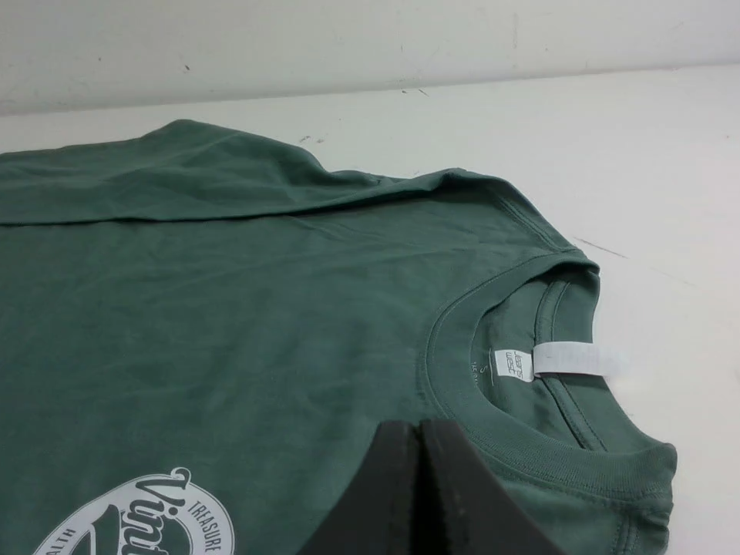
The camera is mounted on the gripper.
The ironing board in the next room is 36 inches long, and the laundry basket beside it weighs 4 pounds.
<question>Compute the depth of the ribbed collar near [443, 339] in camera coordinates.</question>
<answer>15 in</answer>
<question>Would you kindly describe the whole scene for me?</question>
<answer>A dark green T-shirt is spread out on a plain white surface, with its neckline towards the right and part of a white printed design at the lower left. Labels are visible inside the neck, and the dark tips of a gripper reach in from the bottom edge.</answer>
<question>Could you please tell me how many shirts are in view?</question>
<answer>There is one shirt in view.</answer>
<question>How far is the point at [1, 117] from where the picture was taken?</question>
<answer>29 in</answer>
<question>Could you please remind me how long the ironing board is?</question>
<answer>36 inches long.</answer>
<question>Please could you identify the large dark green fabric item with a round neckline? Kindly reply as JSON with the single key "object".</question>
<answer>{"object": "T-shirt"}</answer>
